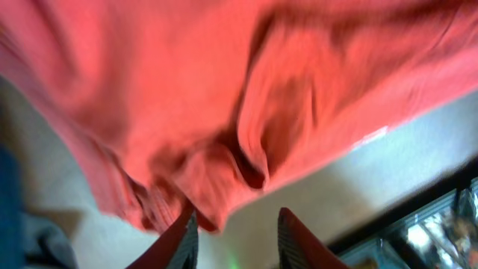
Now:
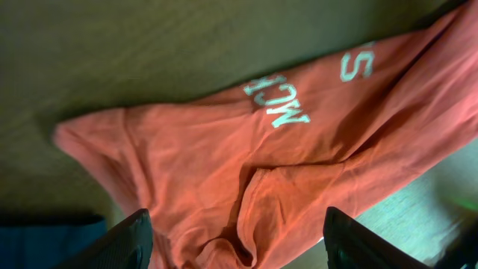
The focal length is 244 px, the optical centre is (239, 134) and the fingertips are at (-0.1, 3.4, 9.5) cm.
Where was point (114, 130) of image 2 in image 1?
out of view
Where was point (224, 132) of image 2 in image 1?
out of view
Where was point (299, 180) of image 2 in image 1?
[354, 47]
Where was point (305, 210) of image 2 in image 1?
[351, 107]
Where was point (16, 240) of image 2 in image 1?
out of view
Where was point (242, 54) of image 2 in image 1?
out of view
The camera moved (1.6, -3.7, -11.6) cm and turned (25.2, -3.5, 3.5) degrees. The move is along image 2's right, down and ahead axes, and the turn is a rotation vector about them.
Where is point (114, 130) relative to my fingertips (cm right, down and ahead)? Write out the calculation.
Match in image 1: out of view, so can't triangulate
Estimated depth ~ 21.2 cm
Right of the camera = (x - centre x) * depth / focal length = (114 - 239) * 21.2 / 244 = -10.9 cm
Down from the camera = (y - centre y) * depth / focal length = (130 - 134) * 21.2 / 244 = -0.3 cm
Offset = (right, down, depth) - fingertips = (-10.9, -0.3, 21.2) - (-0.1, 3.4, 9.5) = (-10.8, -3.7, 11.7) cm
Between the fingers? no
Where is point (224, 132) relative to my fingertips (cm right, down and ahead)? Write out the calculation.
Match in image 1: out of view, so can't triangulate
Estimated depth ~ 23.5 cm
Right of the camera = (x - centre x) * depth / focal length = (224 - 239) * 23.5 / 244 = -1.4 cm
Down from the camera = (y - centre y) * depth / focal length = (132 - 134) * 23.5 / 244 = -0.2 cm
Offset = (right, down, depth) - fingertips = (-1.4, -0.2, 23.5) - (-0.1, 3.4, 9.5) = (-1.3, -3.6, 14.0) cm
Between the fingers? no
